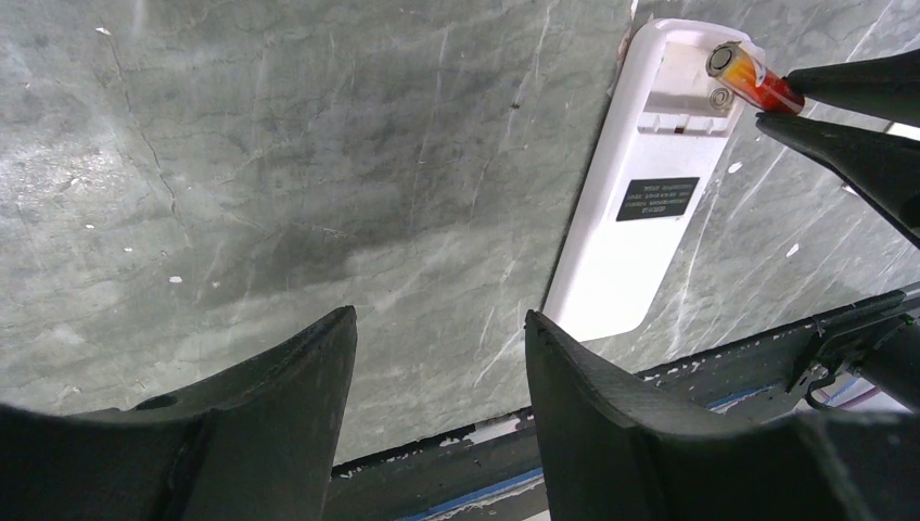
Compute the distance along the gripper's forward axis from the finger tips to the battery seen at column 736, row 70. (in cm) roughly 5.5 cm
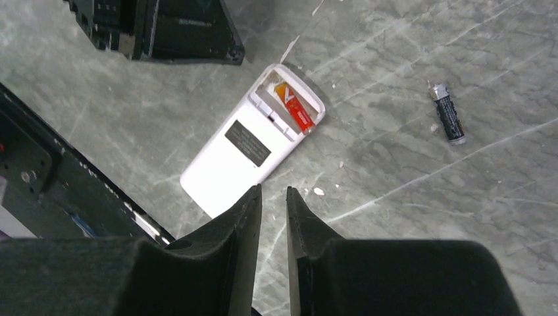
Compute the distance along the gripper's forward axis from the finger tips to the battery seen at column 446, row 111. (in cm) roughly 5.9 cm
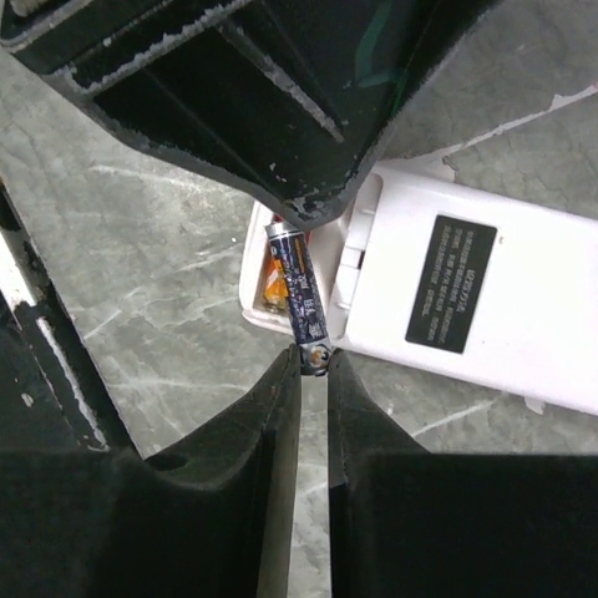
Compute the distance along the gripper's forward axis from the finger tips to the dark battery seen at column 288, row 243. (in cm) roughly 2.3 cm
